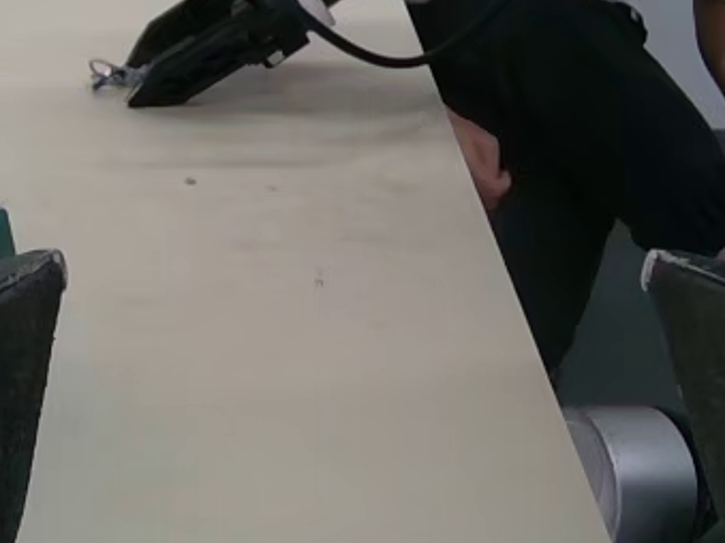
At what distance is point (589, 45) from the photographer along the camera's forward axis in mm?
839

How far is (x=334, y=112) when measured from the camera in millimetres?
426

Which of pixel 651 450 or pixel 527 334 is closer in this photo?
pixel 527 334

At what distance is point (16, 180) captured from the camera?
0.368 metres

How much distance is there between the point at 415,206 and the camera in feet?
1.191

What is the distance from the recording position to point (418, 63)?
467mm

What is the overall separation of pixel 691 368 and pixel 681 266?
0.038 feet

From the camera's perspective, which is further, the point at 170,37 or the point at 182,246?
the point at 170,37

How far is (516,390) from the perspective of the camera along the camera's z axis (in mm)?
279

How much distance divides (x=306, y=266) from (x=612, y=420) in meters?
0.168

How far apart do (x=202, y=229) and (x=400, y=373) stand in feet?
0.364

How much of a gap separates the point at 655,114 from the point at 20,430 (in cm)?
84.7

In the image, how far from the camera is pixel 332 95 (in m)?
0.442

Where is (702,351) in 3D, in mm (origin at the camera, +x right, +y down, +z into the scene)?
(36, 8, 94)

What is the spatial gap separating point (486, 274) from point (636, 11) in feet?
2.113

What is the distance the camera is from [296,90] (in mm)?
446

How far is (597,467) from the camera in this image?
379 millimetres

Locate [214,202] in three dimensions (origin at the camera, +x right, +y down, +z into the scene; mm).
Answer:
(-64, -30, 359)

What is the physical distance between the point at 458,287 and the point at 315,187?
0.087 m

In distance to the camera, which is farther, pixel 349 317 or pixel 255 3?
pixel 255 3

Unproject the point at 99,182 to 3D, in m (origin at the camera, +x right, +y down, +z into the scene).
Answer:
(-0.119, -0.040, 0.369)
